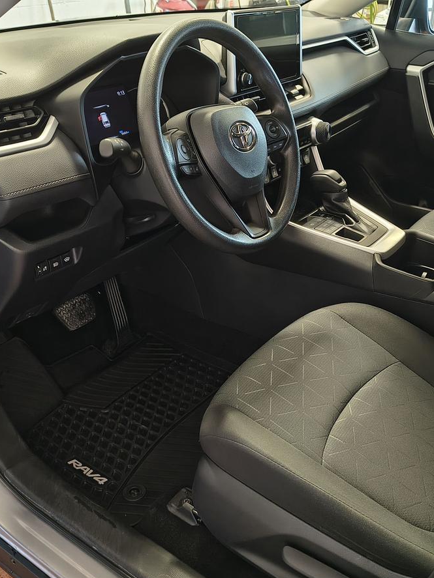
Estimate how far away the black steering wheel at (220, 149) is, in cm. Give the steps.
Edges: (178, 22), (254, 251)
Physical size ≈ 39.6 cm
Apparent size = √((254 − 178)² + (251 − 22)²) = 241 px
Focal length ≈ 580 px
Distance from the camera = focal length × physical size / apparent size = 580 × 39.6 / 241 = 95.3 cm
